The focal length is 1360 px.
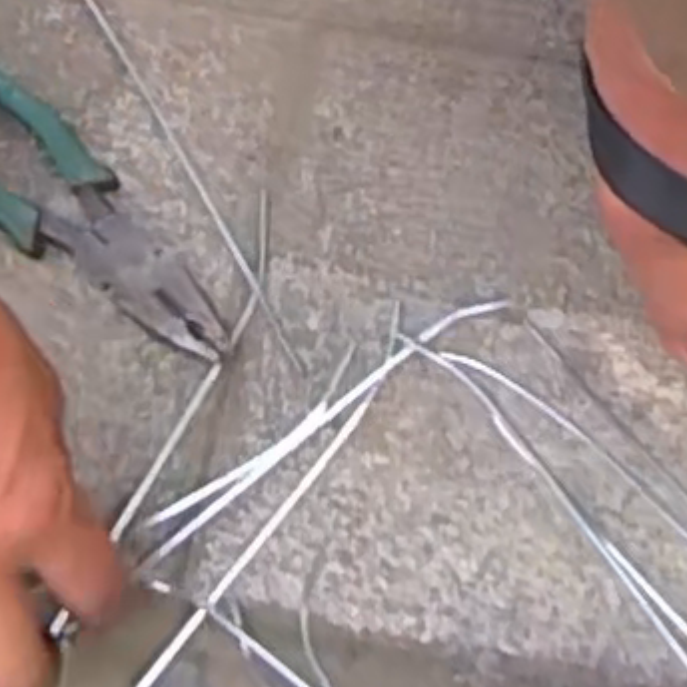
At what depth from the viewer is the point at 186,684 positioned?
526 millimetres

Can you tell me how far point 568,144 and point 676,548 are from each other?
0.167 m

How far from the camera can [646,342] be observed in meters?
0.537

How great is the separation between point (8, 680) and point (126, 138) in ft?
0.767

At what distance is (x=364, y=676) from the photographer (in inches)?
20.48

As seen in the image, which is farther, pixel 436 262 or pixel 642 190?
pixel 436 262

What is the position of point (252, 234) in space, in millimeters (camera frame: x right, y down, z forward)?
(-37, -45, 565)

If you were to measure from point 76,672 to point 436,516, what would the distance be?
0.143 m

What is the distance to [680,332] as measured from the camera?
508mm

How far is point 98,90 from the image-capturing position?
59.2 centimetres

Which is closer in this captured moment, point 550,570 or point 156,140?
point 550,570

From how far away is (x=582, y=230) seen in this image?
1.806ft

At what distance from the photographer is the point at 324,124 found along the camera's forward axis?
22.62 inches

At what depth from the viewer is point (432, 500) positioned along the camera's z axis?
1.742 feet

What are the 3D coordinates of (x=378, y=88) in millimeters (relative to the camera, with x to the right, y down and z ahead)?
(15, -109, 576)

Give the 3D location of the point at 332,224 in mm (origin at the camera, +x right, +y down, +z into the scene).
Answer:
(-4, -49, 563)

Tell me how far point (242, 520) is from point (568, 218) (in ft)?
0.579

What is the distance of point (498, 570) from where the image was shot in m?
0.522

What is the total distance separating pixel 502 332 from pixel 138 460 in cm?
15.2

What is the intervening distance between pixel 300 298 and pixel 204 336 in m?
0.041
